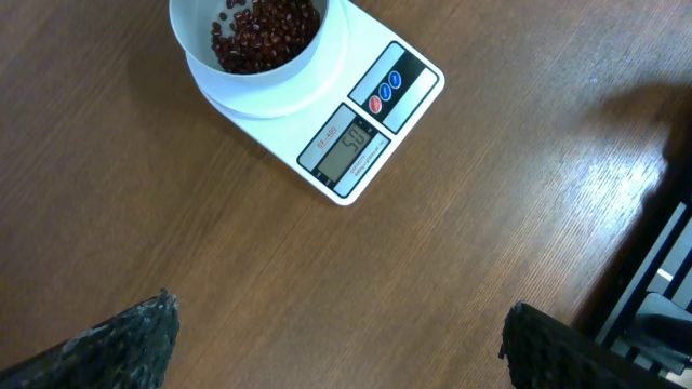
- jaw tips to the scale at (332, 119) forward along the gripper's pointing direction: 23.9 cm
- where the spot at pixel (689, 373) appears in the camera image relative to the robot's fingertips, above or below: below
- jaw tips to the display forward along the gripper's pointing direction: 22.9 cm
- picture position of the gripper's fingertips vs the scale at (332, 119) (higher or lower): lower
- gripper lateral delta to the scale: left 1.2 cm
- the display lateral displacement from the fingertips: right 0.5 cm
